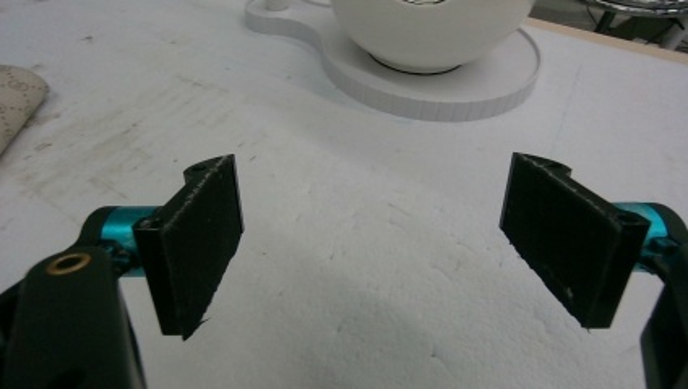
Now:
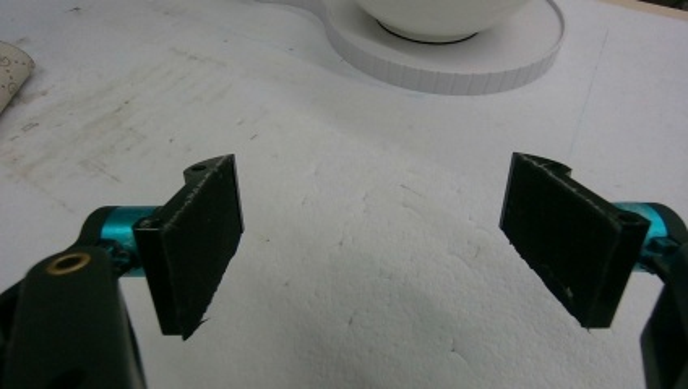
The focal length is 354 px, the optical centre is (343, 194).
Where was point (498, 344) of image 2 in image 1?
[475, 350]
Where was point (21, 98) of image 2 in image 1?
[36, 119]
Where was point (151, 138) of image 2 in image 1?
[157, 158]
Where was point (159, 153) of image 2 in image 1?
[164, 172]
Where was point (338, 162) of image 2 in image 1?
[330, 182]
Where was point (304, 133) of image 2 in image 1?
[299, 155]
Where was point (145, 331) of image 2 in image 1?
[144, 332]
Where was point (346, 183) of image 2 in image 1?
[337, 202]
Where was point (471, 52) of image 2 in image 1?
[454, 83]
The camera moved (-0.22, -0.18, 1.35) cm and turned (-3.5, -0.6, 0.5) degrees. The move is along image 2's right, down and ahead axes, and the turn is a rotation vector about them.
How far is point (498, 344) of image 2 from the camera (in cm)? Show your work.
Same point in image 1: (475, 350)
Lens distortion: small
Corrected for the turn = (475, 350) rotated by (3.5, 0.6, -0.5) degrees = (477, 324)
Parallax in x = 477 − 498 = -21 px
Pixels from centre = 477 − 343 = 134 px
Depth = (focal length × move right − pixels from centre × move ahead) / parallax = (354 × (-0.22) − 134 × 1.35) / (-21) = (-77.88 − 180.9) / (-21) = -258.78 / (-21) = 12.3 cm
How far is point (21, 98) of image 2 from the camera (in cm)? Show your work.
Same point in image 1: (36, 119)
Lens distortion: small
Corrected for the turn = (36, 119) rotated by (3.5, 0.6, -0.5) degrees = (37, 100)
Parallax in x = 37 − 21 = 16 px
Pixels from centre = 37 − 343 = -306 px
Depth = (focal length × move right − pixels from centre × move ahead) / parallax = (354 × (-0.22) − (-306) × 1.35) / 16 = (-77.88 − (-413.1)) / 16 = 335.22 / 16 = 21.0 cm
